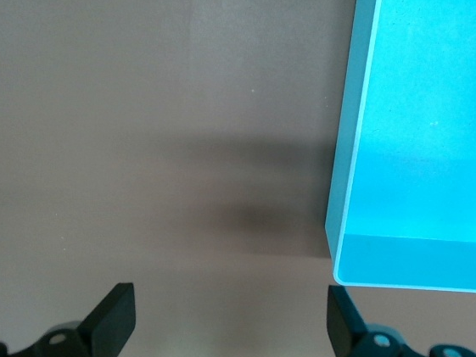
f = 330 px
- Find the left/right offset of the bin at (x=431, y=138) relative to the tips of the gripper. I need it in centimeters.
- right 22.4 centimeters
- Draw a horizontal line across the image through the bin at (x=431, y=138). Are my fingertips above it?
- no
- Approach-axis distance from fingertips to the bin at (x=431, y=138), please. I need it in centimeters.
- ~23.7 centimeters
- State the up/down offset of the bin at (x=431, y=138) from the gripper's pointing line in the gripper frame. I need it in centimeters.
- up 7.6 centimeters
